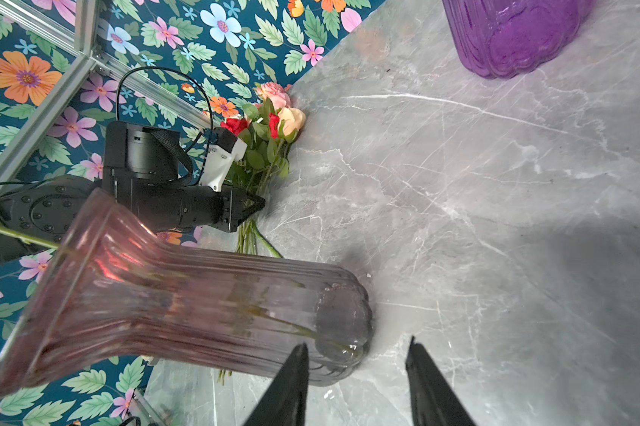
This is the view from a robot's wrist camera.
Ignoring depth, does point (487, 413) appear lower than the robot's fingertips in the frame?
Yes.
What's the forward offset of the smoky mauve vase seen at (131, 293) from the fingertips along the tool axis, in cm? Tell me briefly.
3.4 centimeters ahead.
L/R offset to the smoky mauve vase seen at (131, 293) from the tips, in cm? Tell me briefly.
Estimate: 11.2 centimeters left.
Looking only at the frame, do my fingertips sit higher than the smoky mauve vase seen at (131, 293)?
No.
